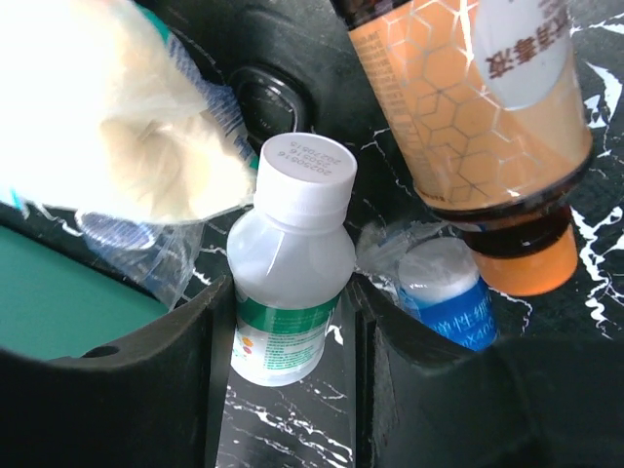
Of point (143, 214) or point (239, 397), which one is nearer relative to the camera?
point (143, 214)

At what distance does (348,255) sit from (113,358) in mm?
80

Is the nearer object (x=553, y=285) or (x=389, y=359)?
(x=389, y=359)

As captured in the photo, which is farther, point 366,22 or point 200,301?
point 200,301

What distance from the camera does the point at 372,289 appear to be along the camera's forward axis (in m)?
0.122

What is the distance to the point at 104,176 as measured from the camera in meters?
0.105

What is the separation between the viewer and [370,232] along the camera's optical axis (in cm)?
16.0

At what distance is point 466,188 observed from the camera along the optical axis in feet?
0.300

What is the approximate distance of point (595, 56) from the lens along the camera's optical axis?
0.338 feet

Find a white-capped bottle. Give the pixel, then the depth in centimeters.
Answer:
(288, 283), 12.0 centimeters

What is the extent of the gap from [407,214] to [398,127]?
0.060 meters

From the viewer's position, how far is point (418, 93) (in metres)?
0.083

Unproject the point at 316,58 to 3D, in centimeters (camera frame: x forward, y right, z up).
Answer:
(12.3, 0.1, 5.8)

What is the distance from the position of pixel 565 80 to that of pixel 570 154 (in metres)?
0.016

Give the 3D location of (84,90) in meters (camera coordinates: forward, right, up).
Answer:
(0.089, -0.054, 0.035)

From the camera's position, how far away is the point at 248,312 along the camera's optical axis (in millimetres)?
131

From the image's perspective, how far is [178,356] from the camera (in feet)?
0.252

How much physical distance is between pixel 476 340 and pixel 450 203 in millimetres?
67
